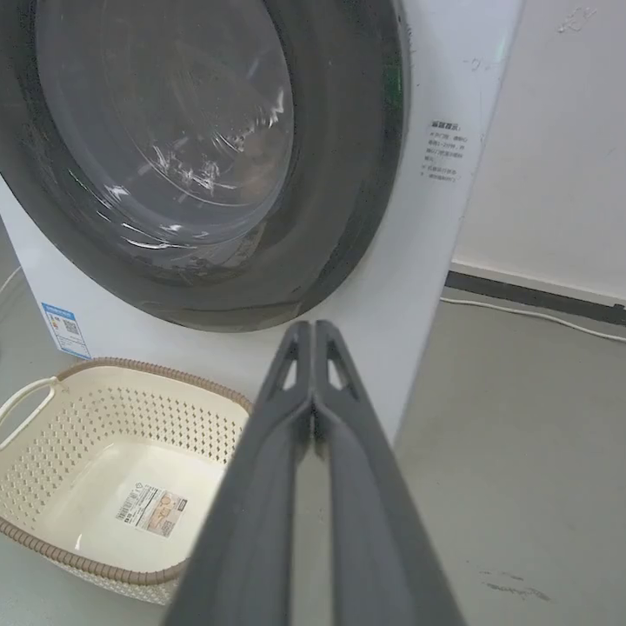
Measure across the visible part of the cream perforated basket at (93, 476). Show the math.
True span ≈ 25.3 cm
Edge pixels: (56, 564), (142, 362)
Span in pixels = √((142 − 56)² + (564 − 362)²) = 220 px
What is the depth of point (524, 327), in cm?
90.8
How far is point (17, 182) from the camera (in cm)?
49.7
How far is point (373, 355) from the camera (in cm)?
49.3
